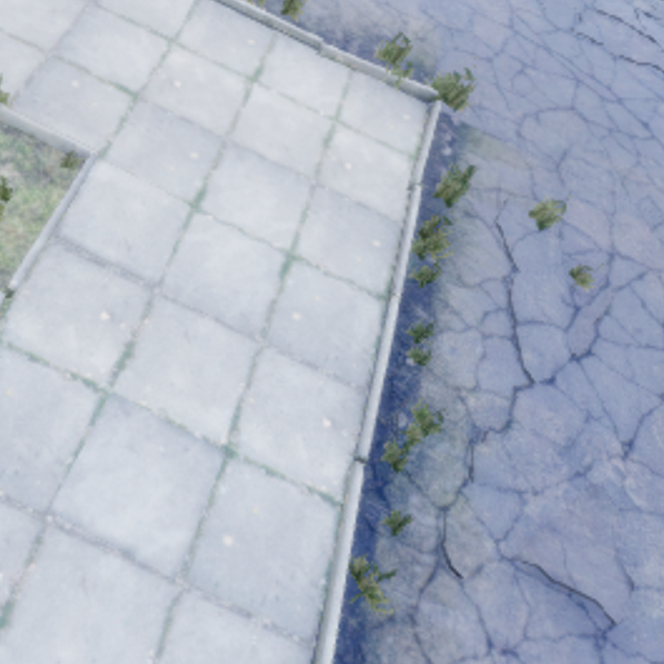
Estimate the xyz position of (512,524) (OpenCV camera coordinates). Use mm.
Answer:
(1381, 1439, 7243)

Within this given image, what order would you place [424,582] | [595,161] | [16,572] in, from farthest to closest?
[595,161] > [424,582] > [16,572]

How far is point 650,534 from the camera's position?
781cm

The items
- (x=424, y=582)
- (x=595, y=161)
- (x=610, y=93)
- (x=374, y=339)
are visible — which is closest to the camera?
(x=424, y=582)

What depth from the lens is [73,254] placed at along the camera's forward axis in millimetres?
6562

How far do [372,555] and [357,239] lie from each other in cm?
288

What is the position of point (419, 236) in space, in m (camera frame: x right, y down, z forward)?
(0.84, -0.99, 8.12)

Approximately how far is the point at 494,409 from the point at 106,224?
3.81 meters

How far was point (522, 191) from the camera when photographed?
937 centimetres

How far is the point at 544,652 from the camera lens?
270 inches

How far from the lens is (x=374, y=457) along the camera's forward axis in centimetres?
696

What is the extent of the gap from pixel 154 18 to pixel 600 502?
20.8 feet

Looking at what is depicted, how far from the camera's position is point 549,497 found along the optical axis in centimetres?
753

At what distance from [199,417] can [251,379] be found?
22.7 inches

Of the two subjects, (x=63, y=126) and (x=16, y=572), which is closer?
(x=16, y=572)

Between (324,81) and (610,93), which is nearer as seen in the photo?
(324,81)

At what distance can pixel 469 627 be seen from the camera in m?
6.67

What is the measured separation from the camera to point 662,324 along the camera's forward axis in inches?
363

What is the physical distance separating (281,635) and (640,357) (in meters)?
4.79

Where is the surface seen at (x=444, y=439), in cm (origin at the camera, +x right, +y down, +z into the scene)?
(89, 81, 730)

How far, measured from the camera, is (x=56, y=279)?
640cm

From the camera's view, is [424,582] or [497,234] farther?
[497,234]

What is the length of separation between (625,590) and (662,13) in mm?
9545
